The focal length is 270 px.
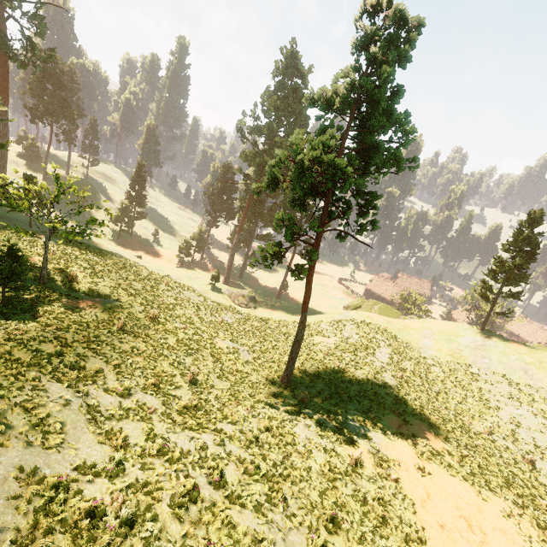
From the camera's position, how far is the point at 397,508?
440 inches

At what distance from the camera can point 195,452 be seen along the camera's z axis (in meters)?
9.62

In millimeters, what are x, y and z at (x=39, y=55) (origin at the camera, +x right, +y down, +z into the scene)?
(-42841, -39865, 50125)

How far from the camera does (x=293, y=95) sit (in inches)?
1775

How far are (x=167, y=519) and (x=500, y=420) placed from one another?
92.4 feet

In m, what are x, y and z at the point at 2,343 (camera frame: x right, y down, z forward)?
(-10.28, 2.64, 10.36)

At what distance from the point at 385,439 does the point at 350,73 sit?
20.3 meters

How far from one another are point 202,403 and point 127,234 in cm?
5887

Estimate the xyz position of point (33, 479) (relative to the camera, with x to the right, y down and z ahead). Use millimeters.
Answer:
(-5359, 4614, 6113)

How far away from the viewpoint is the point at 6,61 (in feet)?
114

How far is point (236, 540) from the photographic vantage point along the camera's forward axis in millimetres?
6711

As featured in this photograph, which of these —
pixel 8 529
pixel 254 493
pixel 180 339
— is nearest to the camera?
pixel 8 529

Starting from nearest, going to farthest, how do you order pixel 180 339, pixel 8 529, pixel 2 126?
pixel 8 529, pixel 180 339, pixel 2 126

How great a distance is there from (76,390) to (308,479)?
359 inches

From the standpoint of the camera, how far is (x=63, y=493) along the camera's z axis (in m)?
5.98

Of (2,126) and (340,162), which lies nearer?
(340,162)

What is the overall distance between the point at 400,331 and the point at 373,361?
41.8 feet

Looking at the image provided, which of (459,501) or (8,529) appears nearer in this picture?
(8,529)

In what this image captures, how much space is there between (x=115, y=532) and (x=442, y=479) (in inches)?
593

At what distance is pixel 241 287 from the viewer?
57562 mm

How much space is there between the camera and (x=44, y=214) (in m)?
16.7

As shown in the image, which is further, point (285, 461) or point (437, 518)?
point (437, 518)

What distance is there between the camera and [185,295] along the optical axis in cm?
3152
